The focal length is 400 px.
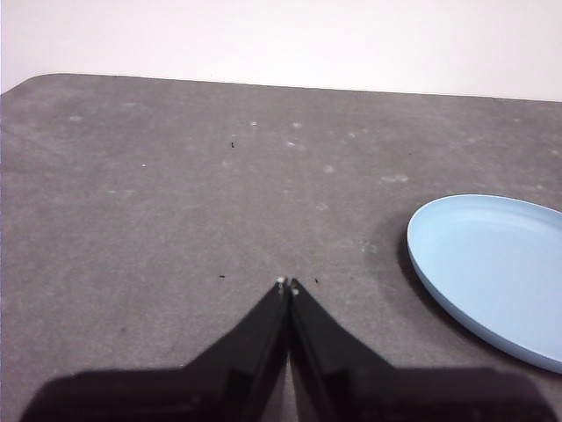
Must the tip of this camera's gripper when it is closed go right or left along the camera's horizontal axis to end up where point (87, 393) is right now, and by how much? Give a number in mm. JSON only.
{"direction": "left", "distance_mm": 27}

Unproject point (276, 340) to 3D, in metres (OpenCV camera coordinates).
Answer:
(-0.003, 0.032, 0.098)

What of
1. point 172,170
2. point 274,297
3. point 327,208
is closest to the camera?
point 274,297

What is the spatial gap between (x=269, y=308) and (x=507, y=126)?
0.693 metres

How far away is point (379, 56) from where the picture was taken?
2.453 ft

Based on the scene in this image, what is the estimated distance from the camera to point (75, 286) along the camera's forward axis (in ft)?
0.925

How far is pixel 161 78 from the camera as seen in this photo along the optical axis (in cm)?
72.2

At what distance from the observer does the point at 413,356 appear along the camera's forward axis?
25.9cm

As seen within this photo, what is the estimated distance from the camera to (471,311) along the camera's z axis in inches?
11.48

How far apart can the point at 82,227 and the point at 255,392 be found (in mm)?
310

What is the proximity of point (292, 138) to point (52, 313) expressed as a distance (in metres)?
0.367

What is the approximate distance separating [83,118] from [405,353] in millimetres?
495

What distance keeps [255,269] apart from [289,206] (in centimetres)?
10.2

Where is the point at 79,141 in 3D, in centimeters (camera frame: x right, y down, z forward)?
(-24.8, -8.4, 47.7)

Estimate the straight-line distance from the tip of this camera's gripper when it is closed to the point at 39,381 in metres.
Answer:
0.176

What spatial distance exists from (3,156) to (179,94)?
11.57 inches

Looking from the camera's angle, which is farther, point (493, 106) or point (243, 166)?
point (493, 106)

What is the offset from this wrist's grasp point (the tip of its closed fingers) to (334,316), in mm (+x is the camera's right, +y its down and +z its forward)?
(33, 47, 148)

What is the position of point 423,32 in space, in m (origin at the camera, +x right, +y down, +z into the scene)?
(0.248, -0.326, 0.732)

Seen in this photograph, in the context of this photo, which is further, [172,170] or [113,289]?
[172,170]

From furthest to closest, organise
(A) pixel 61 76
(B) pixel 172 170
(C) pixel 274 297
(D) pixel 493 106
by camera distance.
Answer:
1. (D) pixel 493 106
2. (A) pixel 61 76
3. (B) pixel 172 170
4. (C) pixel 274 297

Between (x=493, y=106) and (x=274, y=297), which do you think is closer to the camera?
(x=274, y=297)

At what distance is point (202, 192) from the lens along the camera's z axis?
40.6cm

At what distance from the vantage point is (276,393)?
4.06 inches

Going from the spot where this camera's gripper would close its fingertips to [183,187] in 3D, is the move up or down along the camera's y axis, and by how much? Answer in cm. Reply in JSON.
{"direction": "up", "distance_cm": 5.1}

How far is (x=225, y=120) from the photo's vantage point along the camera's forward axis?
22.86 inches

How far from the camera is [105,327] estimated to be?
0.255 meters
